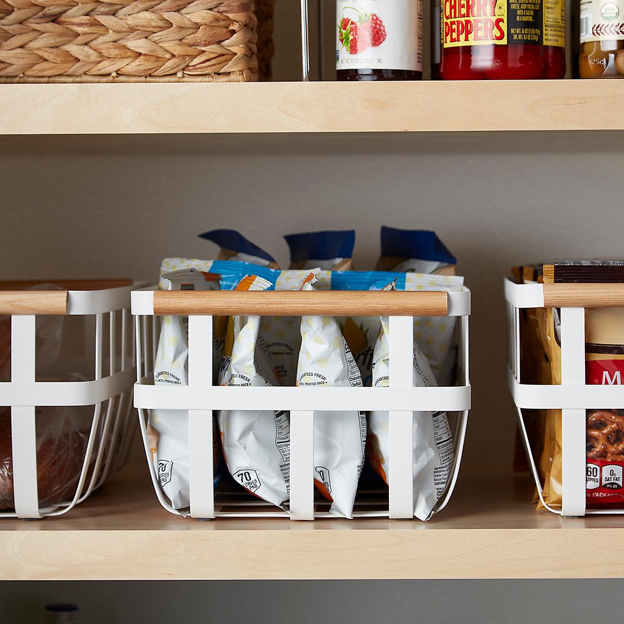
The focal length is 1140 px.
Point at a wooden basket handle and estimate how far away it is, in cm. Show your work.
Pixel: (300, 302)
Edge pixels: (153, 302), (448, 305)
Span in the image = √((448 − 153)² + (305 − 302)²) = 295 px
True span ≈ 22.5 cm
Distance from the camera = focal length × true span ÷ span in the image = 1140 × 22.5 ÷ 295 = 86.9 cm
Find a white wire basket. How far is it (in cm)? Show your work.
Pixel: (302, 395)
Edge pixels: (134, 390), (469, 397)
Span in the image = √((469 − 134)² + (397 − 390)²) = 335 px
True span ≈ 26.0 cm
Distance from the camera = focal length × true span ÷ span in the image = 1140 × 26.0 ÷ 335 = 88.5 cm
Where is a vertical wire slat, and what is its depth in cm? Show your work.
Pixel: (573, 416)
Edge pixels: (573, 308), (573, 515)
Span in the image = 515 − 308 = 207 px
True span ≈ 16.2 cm
Distance from the camera = focal length × true span ÷ span in the image = 1140 × 16.2 ÷ 207 = 89.2 cm
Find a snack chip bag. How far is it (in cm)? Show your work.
Pixel: (333, 425)
Edge pixels: (312, 273), (346, 517)
Span in the image = √((346 − 312)² + (517 − 273)²) = 246 px
True span ≈ 19.4 cm
Distance from the camera = focal length × true span ÷ span in the image = 1140 × 19.4 ÷ 246 = 89.9 cm
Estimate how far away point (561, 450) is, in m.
0.903
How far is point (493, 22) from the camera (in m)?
0.885
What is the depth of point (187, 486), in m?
0.915
